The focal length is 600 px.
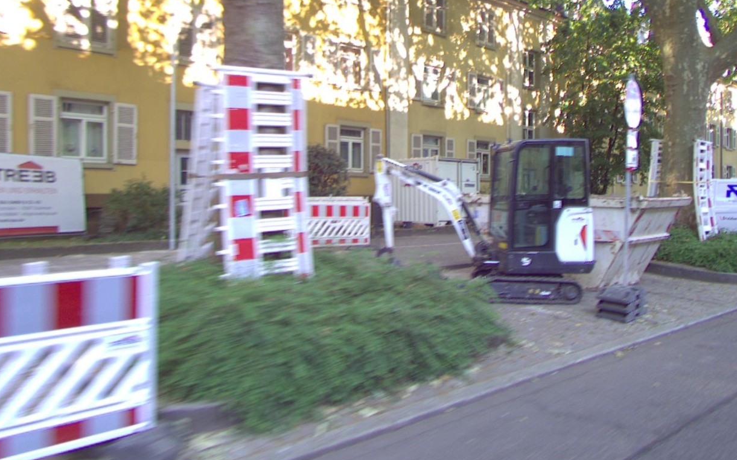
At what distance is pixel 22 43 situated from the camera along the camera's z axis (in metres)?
14.4

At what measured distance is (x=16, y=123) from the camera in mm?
14403

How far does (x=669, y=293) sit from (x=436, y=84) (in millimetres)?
17447

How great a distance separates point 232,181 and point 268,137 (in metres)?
13.7

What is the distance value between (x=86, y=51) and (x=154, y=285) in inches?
476

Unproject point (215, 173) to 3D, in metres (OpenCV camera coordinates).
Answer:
(-1.48, -0.52, 5.73)

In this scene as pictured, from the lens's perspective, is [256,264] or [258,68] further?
[258,68]

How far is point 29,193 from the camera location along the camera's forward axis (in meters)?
13.5

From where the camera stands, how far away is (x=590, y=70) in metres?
28.3

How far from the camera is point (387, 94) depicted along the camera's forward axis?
2220cm

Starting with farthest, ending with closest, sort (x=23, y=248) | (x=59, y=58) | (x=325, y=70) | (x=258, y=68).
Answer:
(x=325, y=70) > (x=258, y=68) > (x=59, y=58) > (x=23, y=248)

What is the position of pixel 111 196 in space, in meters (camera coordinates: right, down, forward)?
(-6.17, -0.79, 14.29)

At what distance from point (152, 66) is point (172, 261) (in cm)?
1194

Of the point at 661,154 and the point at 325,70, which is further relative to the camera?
the point at 325,70

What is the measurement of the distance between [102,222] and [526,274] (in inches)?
401

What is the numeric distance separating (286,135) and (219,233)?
13.9m

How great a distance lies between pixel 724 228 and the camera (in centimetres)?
1324

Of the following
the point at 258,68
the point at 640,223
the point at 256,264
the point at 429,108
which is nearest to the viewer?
the point at 256,264

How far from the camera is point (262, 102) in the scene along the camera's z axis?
18.8m

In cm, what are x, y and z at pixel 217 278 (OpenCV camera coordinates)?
(-132, 40, 527)

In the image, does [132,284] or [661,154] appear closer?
[132,284]

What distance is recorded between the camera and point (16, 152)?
1444 centimetres

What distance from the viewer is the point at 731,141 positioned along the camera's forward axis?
152 ft
